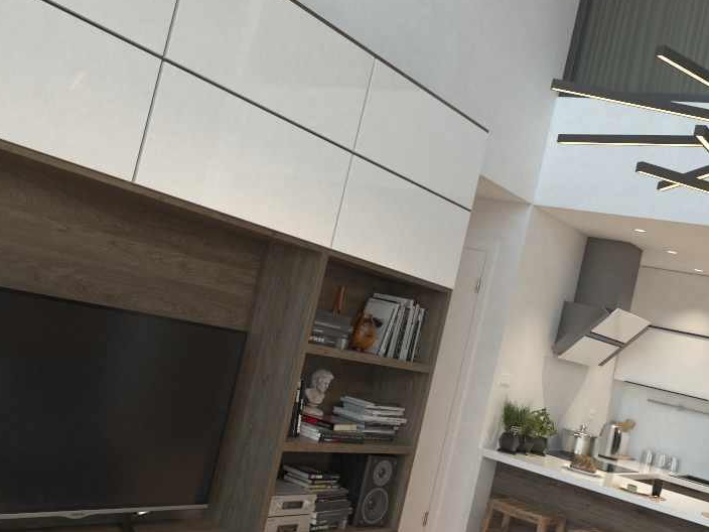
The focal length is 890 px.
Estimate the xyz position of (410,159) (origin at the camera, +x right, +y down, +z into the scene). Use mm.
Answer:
(240, -455, 3831)

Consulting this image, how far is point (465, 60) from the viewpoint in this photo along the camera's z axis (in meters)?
4.71

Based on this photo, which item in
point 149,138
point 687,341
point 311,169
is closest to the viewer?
point 149,138

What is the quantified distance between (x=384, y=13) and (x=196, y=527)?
2.38m

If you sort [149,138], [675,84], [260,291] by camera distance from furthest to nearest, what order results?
[675,84] → [260,291] → [149,138]

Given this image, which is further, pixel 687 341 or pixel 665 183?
pixel 687 341

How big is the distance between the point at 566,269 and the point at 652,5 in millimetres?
1793

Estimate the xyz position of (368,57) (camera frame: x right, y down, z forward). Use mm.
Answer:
(53, -812, 3497)

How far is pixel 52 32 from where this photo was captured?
241cm

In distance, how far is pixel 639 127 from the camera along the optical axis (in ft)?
17.3

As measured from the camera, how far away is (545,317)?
599cm

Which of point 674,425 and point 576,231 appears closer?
point 576,231

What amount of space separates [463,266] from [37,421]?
3.48 meters

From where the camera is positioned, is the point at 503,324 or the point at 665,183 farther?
the point at 503,324

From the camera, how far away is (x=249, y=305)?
3655 mm

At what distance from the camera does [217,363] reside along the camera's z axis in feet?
11.0

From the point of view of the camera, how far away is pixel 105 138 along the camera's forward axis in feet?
8.48

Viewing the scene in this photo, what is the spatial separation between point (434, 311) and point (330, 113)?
4.34 feet

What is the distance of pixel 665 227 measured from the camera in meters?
5.30

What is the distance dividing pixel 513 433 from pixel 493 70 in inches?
88.1

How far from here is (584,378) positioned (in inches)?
264

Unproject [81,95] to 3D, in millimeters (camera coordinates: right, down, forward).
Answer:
(-761, -475, 2502)

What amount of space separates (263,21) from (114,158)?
756 millimetres
